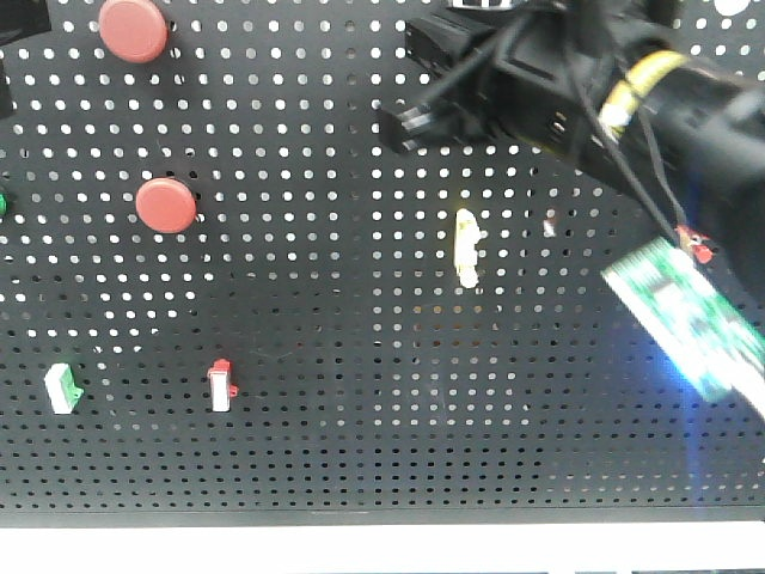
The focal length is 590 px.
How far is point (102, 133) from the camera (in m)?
0.395
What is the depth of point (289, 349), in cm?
47.4
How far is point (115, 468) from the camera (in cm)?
52.8
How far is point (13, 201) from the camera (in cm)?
41.1
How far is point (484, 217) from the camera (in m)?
0.427
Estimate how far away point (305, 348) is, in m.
0.475
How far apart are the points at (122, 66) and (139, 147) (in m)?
0.052
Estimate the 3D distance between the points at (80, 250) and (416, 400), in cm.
28.6
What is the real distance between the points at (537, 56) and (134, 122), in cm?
27.4
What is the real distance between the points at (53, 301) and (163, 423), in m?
0.136
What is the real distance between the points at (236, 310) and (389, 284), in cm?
12.0
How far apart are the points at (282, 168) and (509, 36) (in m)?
0.199
